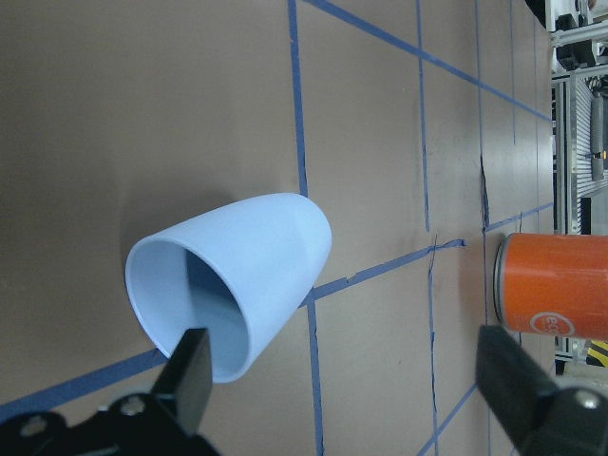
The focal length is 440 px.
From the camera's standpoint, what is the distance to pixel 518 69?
36.35 inches

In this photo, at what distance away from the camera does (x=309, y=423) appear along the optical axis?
35.5 centimetres

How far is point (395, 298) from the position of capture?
1.566ft

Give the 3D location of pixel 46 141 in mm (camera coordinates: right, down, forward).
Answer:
(-119, -38, 198)

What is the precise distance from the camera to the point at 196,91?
0.26 metres

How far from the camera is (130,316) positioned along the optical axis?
0.23m

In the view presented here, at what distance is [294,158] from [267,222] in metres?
0.12

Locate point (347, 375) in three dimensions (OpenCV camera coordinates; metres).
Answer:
(0.032, 0.135, 0.400)

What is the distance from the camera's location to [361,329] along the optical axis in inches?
16.52

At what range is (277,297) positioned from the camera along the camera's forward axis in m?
0.21

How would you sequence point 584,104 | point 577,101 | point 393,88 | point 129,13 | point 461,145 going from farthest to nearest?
1. point 584,104
2. point 577,101
3. point 461,145
4. point 393,88
5. point 129,13

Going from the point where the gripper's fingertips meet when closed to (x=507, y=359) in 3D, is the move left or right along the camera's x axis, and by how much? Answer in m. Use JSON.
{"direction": "right", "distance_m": 0.042}

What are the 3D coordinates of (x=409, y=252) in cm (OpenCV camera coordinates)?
(11.1, 3.0, 50.3)

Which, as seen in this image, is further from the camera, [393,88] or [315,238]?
[393,88]

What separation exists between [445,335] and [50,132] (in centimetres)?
52.9

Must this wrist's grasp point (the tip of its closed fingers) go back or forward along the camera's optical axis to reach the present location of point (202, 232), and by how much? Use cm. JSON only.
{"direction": "forward", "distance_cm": 4.5}

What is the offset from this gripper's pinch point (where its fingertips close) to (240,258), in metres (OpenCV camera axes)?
(-0.043, -0.024, 0.039)

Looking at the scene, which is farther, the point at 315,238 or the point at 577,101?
the point at 577,101

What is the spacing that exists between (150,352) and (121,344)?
19 millimetres

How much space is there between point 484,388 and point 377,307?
1.010ft

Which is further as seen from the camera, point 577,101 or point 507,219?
point 577,101

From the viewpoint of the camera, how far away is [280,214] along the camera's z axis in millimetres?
240

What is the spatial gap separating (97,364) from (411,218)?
0.37 metres

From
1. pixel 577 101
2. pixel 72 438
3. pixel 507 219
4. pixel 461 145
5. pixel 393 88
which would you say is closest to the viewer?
pixel 72 438

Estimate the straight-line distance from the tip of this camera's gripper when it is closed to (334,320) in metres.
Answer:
0.23

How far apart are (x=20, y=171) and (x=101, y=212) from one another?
39 mm

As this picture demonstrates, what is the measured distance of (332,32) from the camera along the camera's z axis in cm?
37.8
